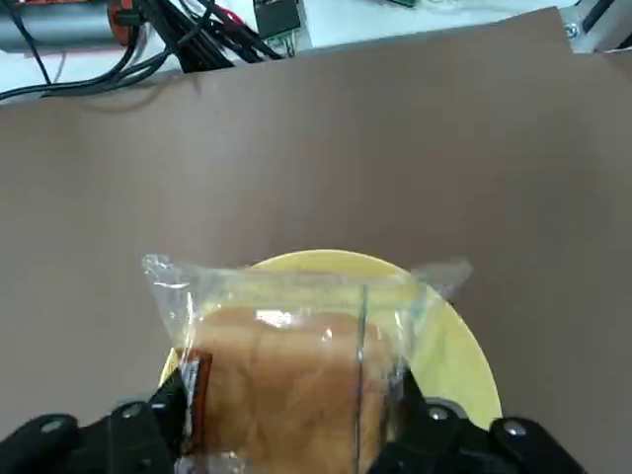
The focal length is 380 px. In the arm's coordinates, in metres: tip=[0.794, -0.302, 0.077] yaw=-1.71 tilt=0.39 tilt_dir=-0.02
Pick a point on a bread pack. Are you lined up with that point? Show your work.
Bread pack: at (286, 375)
Where the gripper would land: (297, 366)
Error right in the picture ≈ 0.000 m
Error up in the picture ≈ -0.001 m
Picture right, in the arm's axes = (cos(yaw), sin(yaw)) = (cos(-1.71), sin(-1.71)) = (-0.139, -0.990)
Picture up, in the arm's axes = (-sin(yaw), cos(yaw)) = (0.990, -0.139)
Move = error right × picture right + error up × picture up = 0.000 × (-0.139, -0.990) + (-0.001) × (0.990, -0.139) = (-0.001, 0.000) m
Goal = tip + move = (0.794, -0.302) + (-0.001, 0.000) = (0.793, -0.302) m
Distance to move = √((-0.001)² + 0.000²) = 0.001 m
Lined up (within 0.02 m)? 0.001 < 0.02, so yes
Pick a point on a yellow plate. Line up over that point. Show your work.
Yellow plate: at (453, 346)
Where the gripper would land: (297, 366)
Error right in the picture ≈ 0.081 m
Error up in the picture ≈ 0.008 m
Picture right, in the arm's axes = (cos(yaw), sin(yaw)) = (cos(-1.71), sin(-1.71)) = (-0.139, -0.990)
Picture up, in the arm's axes = (-sin(yaw), cos(yaw)) = (0.990, -0.139)
Move = error right × picture right + error up × picture up = 0.081 × (-0.139, -0.990) + 0.008 × (0.990, -0.139) = (-0.003, -0.081) m
Goal = tip + move = (0.794, -0.302) + (-0.003, -0.081) = (0.791, -0.383) m
Distance to move = √((-0.003)² + (-0.081)²) = 0.081 m
Lined up already (within 0.02 m)? 0.081 ≥ 0.02, so no
